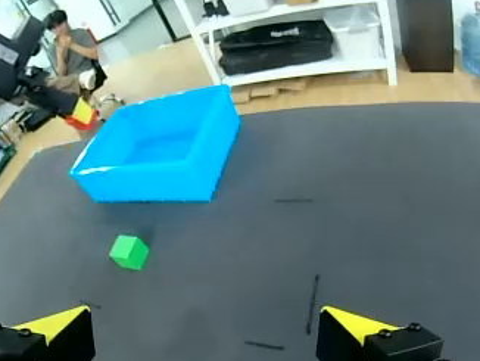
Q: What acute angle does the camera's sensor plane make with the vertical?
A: 41 deg.
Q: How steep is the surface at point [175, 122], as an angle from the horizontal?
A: 85 deg.
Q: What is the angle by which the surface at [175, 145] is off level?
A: 4 deg.
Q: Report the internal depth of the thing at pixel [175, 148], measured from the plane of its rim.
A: 2.8 inches.
